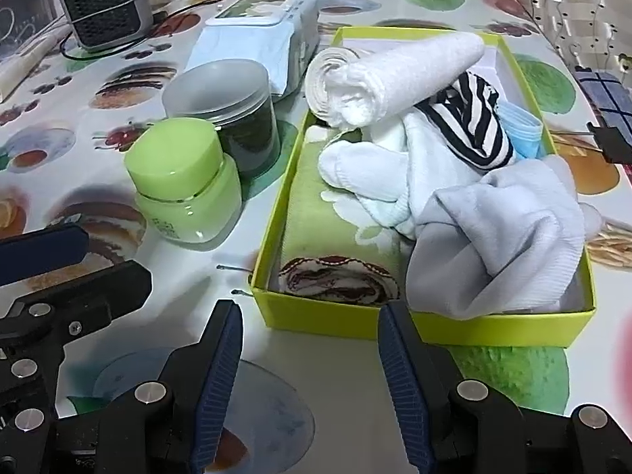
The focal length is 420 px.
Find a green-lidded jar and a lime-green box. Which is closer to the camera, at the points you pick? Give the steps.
Green-lidded jar: at (186, 182), depth ≈ 19.9 cm
Lime-green box: at (284, 310), depth ≈ 17.6 cm
Comparison: 17.6 < 19.9
Answer: lime-green box
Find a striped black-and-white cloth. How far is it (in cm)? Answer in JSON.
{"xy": [464, 109], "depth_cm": 19.2}
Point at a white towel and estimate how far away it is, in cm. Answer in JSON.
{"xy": [498, 243], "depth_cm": 13.5}
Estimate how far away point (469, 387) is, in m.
0.08
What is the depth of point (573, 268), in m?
0.14
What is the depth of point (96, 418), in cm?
7.1
